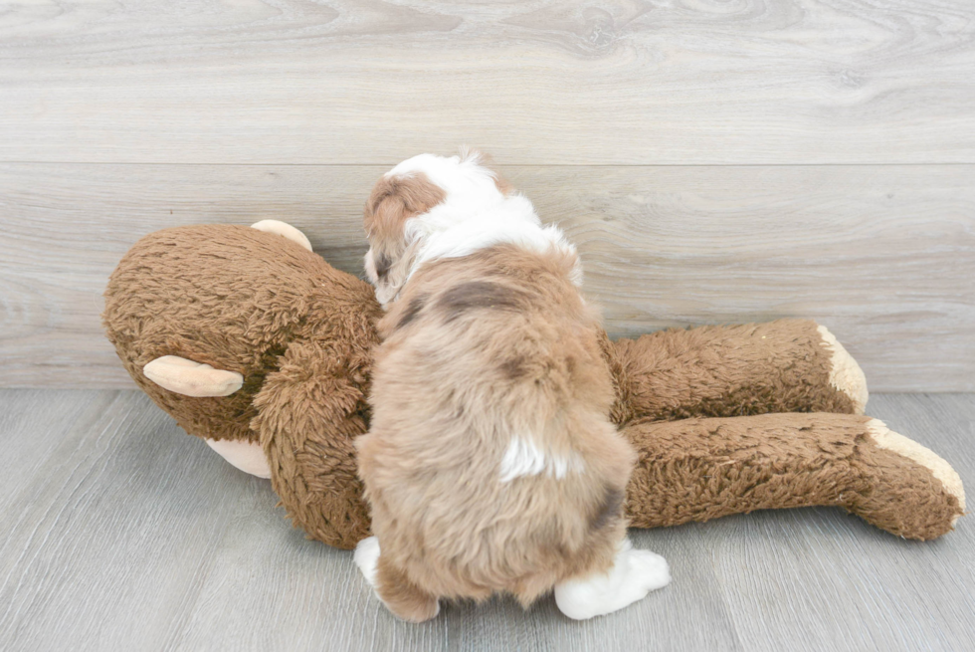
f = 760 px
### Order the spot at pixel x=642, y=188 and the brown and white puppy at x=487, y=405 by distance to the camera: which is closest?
The brown and white puppy at x=487, y=405

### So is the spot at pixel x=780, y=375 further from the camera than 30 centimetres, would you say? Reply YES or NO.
YES

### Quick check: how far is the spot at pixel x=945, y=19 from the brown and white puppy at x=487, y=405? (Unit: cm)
About 44.9 centimetres

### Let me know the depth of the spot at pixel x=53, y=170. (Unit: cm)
About 62.1 centimetres

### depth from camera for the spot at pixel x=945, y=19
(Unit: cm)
About 55.7 centimetres

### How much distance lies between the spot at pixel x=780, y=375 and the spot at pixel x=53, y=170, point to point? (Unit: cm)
About 60.6 centimetres

